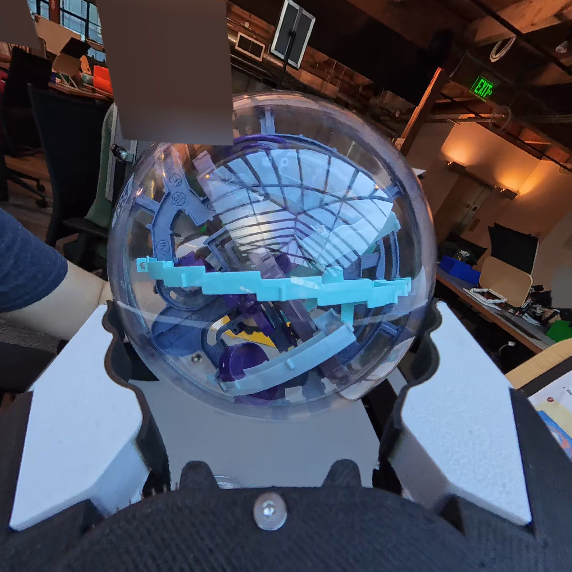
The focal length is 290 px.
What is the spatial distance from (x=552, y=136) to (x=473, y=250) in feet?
12.967

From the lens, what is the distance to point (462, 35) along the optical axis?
15.074 ft

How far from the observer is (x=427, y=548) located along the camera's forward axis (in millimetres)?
43

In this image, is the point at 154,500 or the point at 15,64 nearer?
the point at 154,500

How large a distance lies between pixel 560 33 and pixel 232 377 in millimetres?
5844

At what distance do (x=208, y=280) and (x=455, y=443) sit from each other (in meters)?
0.084

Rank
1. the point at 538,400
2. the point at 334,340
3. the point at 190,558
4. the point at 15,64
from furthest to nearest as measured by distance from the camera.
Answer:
the point at 15,64, the point at 538,400, the point at 334,340, the point at 190,558

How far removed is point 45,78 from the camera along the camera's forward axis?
7.299ft

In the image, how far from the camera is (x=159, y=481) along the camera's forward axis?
11.87 inches

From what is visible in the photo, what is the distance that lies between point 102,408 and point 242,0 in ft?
18.300

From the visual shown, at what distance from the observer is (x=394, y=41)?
4567 mm

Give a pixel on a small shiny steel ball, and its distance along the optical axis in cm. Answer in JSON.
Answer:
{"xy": [196, 357], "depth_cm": 11.4}

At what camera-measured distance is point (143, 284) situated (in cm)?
11.3

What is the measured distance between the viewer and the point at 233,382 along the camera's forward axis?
111 millimetres

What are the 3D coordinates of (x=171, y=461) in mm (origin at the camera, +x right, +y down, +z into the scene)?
(-153, 236, 362)

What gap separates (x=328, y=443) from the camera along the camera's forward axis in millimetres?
485

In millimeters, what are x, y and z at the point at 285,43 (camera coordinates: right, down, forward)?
(-15, -1702, 2221)

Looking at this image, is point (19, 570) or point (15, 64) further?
point (15, 64)
